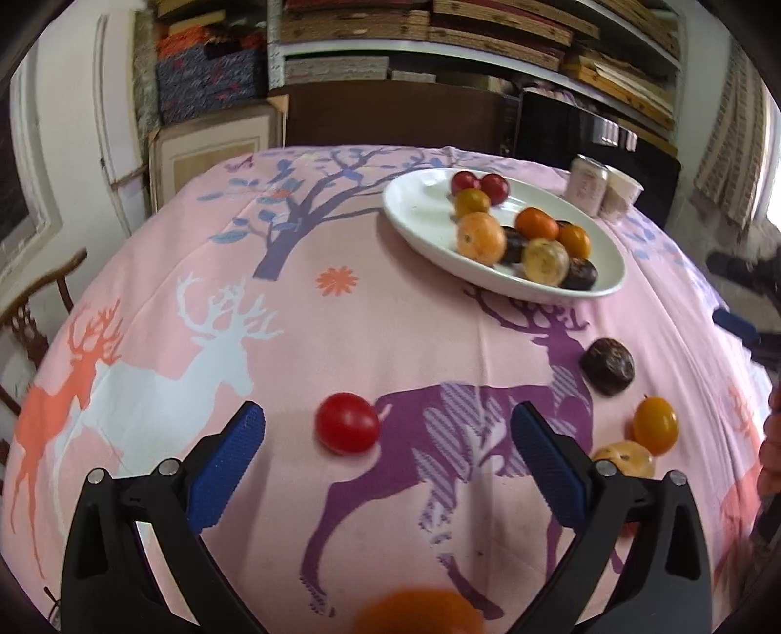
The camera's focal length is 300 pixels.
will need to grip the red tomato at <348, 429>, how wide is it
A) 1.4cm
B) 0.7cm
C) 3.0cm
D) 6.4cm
C

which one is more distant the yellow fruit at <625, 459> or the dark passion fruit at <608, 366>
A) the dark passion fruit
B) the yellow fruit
A

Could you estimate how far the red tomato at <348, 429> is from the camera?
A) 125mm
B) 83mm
A

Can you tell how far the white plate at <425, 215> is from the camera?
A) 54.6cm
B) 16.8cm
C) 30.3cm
C

